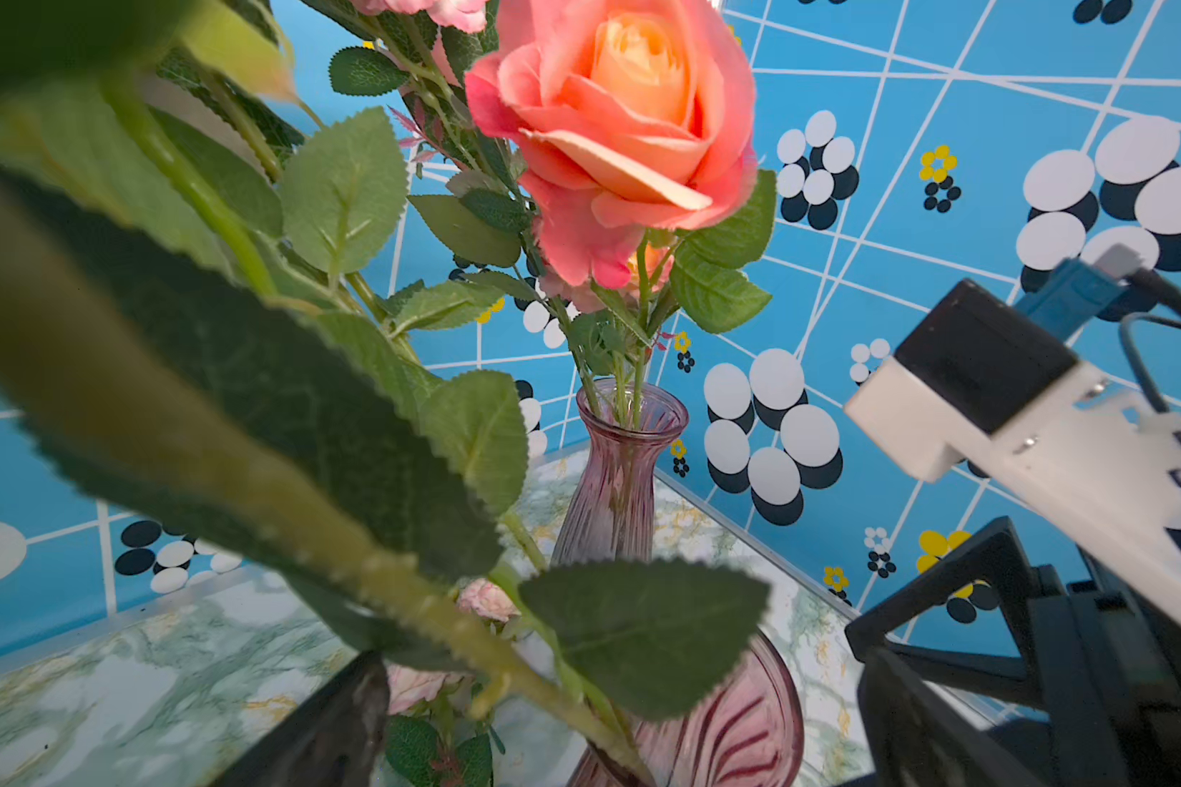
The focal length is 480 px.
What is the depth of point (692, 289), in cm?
21.3
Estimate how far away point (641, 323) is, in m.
0.256
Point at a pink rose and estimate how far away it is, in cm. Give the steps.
Position in the image: (616, 84)
Edge pixels: (527, 162), (742, 51)
Span in the image = sqrt((742 - 527)^2 + (162 - 51)^2) = 242 px
Physical span ≈ 5.9 cm
Depth = focal length * physical span / span in the image = 480 * 5.9 / 242 = 11.7 cm
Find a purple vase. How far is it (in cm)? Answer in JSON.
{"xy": [607, 526], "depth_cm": 44.1}
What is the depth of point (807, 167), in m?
0.576
